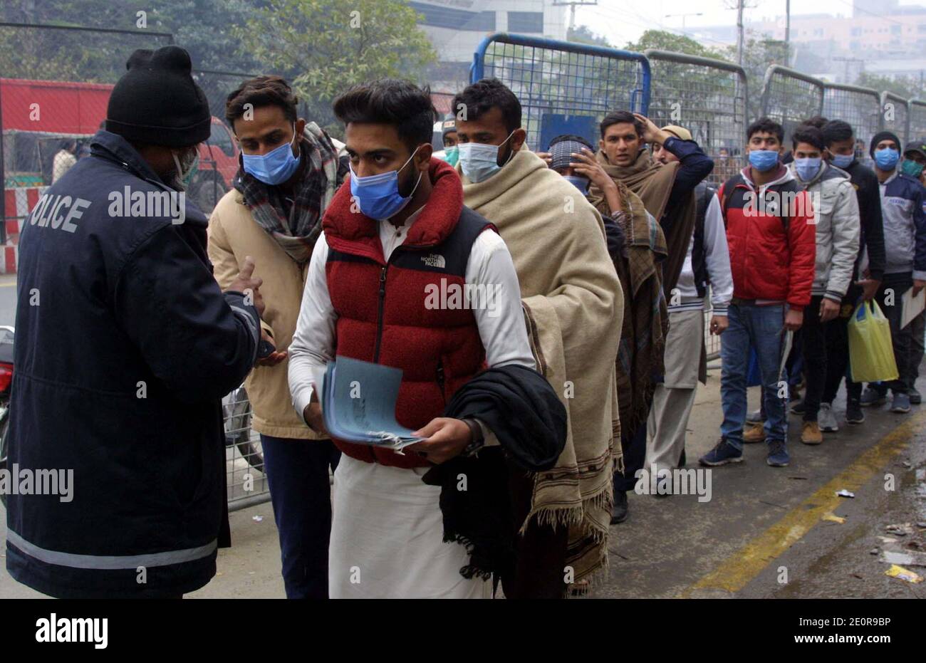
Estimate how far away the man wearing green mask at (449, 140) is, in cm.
678.1
